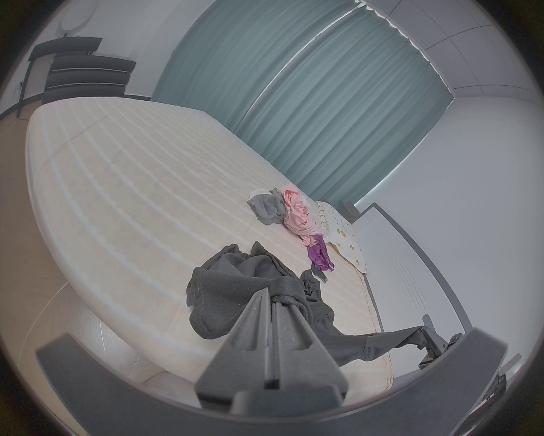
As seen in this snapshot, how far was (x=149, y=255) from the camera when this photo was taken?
236mm

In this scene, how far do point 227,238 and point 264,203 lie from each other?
0.802 ft

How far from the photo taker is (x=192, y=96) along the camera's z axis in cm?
141.2

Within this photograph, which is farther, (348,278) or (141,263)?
(348,278)

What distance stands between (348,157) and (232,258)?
1699 mm

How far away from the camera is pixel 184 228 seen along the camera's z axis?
1.094 feet

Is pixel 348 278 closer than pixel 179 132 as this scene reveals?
No

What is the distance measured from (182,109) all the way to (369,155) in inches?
75.96

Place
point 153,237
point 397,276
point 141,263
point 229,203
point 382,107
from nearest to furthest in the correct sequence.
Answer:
point 141,263 → point 153,237 → point 229,203 → point 397,276 → point 382,107

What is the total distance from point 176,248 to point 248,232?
23.8 centimetres

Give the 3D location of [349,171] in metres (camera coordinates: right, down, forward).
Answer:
(0.918, -0.552, 1.565)

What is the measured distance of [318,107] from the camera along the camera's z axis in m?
1.29

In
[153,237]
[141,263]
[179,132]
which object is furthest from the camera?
[179,132]

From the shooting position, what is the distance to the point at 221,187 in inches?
21.75

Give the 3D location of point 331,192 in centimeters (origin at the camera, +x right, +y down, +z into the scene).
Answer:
(74.9, -31.4, 173.5)

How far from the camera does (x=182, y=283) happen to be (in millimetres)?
250

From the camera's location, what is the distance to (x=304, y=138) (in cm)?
148.3

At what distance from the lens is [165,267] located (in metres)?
0.25

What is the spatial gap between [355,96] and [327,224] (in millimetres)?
1425

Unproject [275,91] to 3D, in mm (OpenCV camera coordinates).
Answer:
(45, -1361, 1282)

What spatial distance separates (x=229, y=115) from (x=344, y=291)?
6.481 ft

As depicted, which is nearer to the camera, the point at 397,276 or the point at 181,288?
the point at 181,288

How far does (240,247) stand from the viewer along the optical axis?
0.42m
